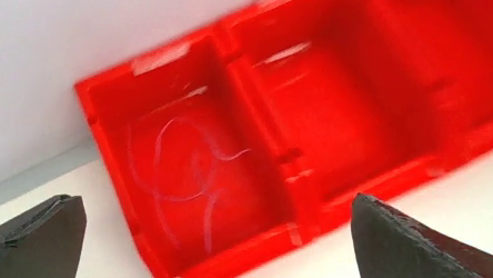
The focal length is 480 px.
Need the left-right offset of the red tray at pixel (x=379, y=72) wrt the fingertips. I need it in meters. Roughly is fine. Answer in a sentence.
The lateral move that lines the hand up with the red tray at pixel (x=379, y=72) is 0.13 m right.
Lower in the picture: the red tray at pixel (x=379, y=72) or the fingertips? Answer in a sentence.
In the picture, the fingertips appear lower than the red tray at pixel (x=379, y=72).
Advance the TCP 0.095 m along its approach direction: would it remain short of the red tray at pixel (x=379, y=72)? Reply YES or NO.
YES
